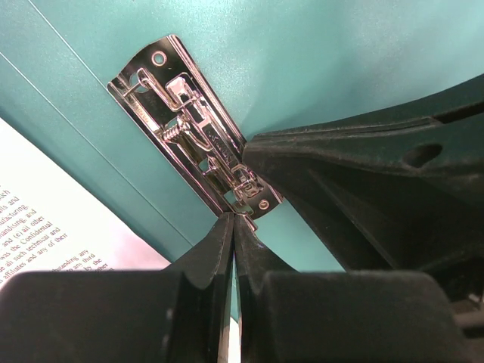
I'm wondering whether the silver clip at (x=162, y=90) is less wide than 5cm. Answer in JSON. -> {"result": true}
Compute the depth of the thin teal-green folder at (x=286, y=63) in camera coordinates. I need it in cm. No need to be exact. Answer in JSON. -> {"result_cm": 13}
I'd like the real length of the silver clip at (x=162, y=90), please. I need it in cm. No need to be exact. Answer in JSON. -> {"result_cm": 9}
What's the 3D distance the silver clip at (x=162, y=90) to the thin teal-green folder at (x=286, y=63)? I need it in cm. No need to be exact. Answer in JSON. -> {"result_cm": 6}
